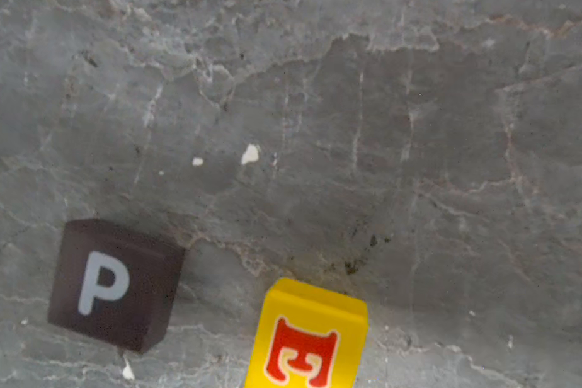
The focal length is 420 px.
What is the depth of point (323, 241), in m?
0.130
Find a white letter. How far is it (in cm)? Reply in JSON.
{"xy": [97, 260], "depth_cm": 12.0}
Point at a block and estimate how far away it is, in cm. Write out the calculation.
Location: (312, 331)
Edge pixels: (256, 334), (360, 362)
Span in pixels = sqrt((360 - 256)^2 + (362 - 334)^2) = 108 px
Real span: about 2.9 cm
Depth = focal length * real span / span in pixels = 420 * 2.9 / 108 = 11.3 cm
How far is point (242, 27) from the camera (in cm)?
12.3
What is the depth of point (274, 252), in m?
0.132
